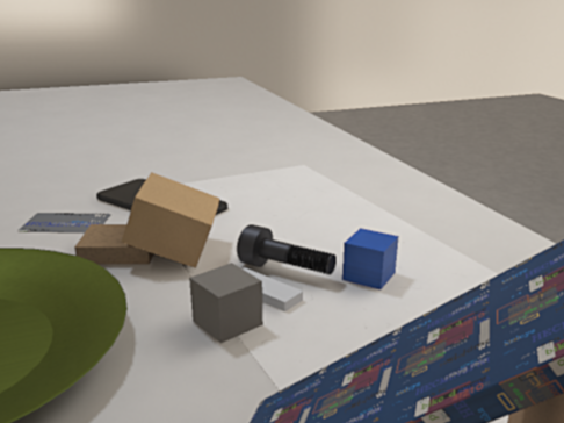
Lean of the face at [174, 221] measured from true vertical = 0 degrees
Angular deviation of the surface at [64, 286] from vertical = 67 degrees
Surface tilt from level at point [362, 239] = 1 degree
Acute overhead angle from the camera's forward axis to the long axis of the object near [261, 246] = 60 degrees
